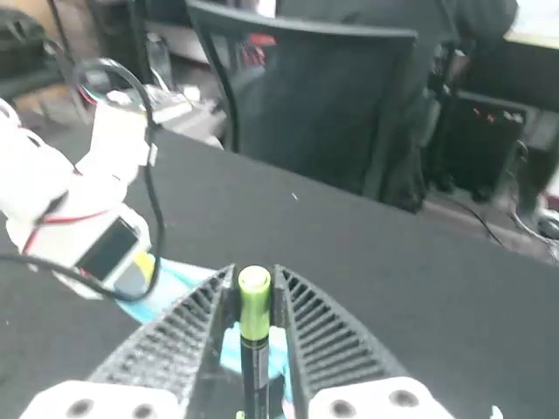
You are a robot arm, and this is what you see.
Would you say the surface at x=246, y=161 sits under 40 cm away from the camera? nope
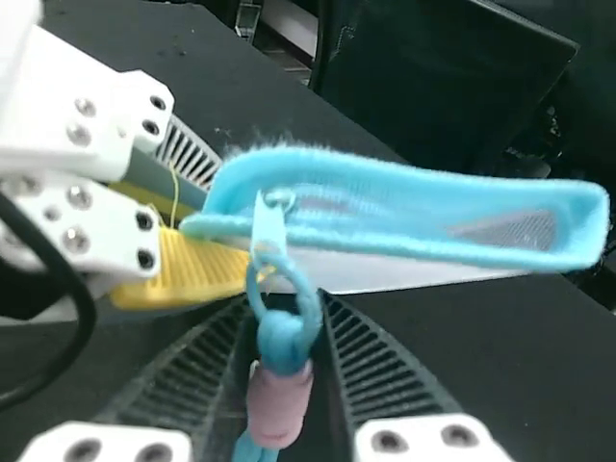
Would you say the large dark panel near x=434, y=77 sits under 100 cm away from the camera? yep
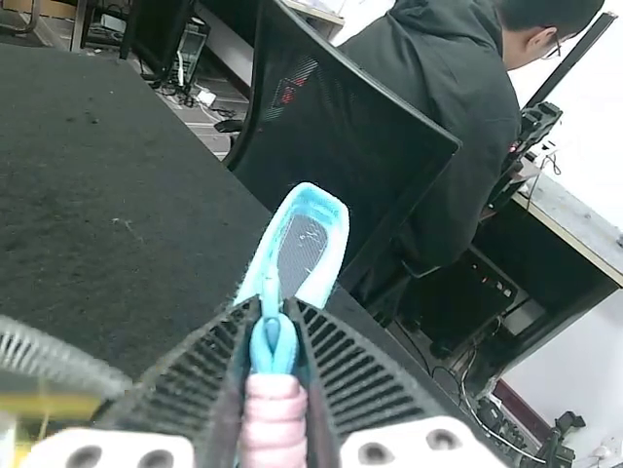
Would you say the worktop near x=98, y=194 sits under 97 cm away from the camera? yep
